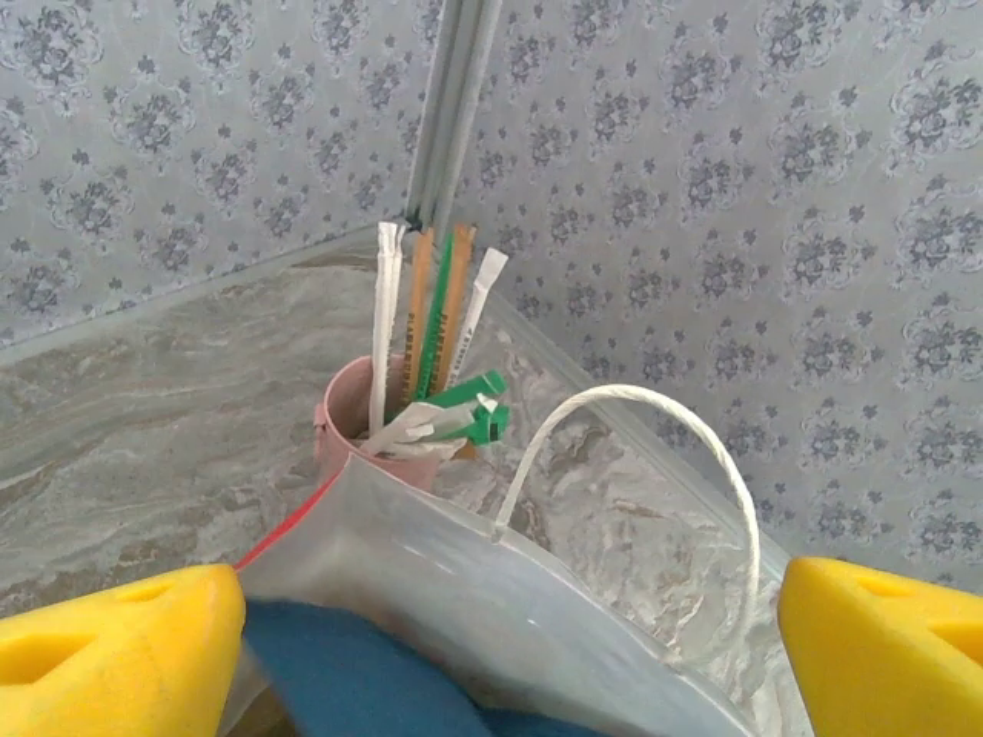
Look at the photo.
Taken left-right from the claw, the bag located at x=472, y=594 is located 13 millimeters to the left.
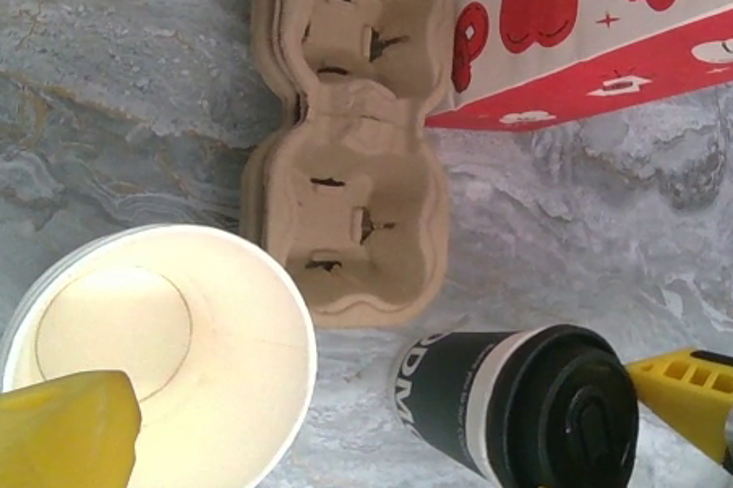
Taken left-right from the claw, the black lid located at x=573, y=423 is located 57 millimeters to the right.
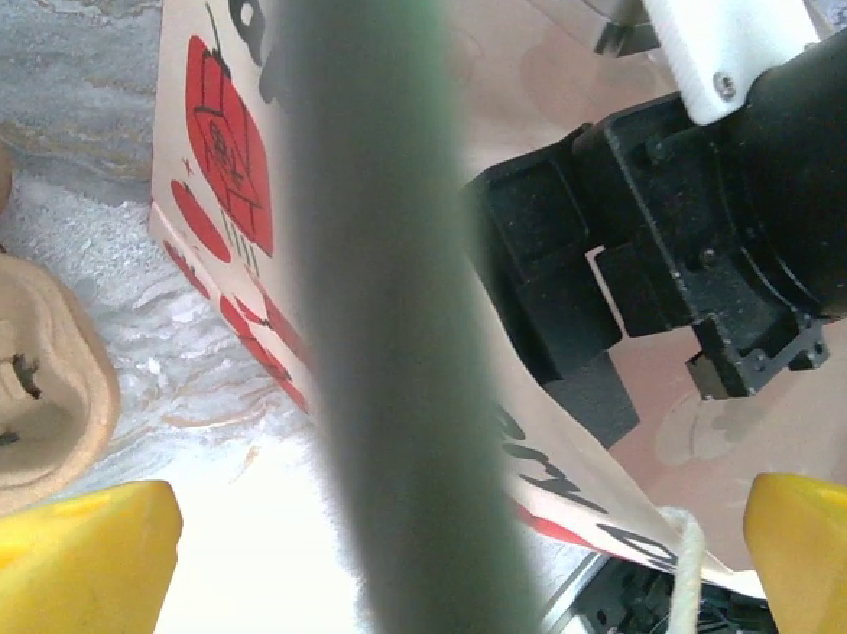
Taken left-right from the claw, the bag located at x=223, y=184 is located 69 millimeters to the left.
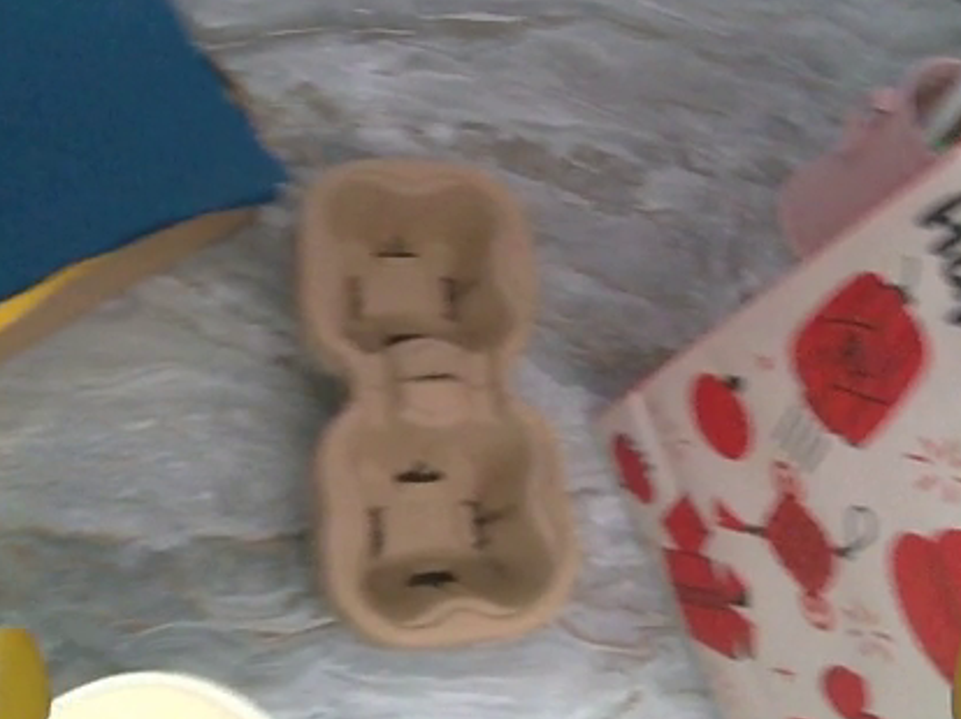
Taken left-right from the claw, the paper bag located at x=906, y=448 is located 129 millimeters to the right.
